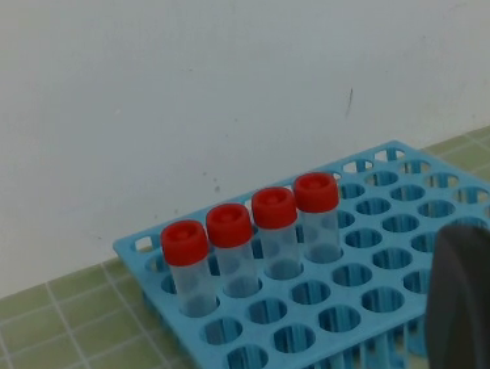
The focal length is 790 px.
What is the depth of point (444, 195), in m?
0.630
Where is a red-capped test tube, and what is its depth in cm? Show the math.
Pixel: (228, 221)
Edges: (224, 204), (243, 296)
Span in the image = √((243 - 224)² + (296 - 204)²) = 94 px
Real span ≈ 6.6 cm
Depth = focal length · real span / span in the image = 790 · 6.6 / 94 = 55.5 cm
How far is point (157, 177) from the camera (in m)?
0.742
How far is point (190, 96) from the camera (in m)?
0.733
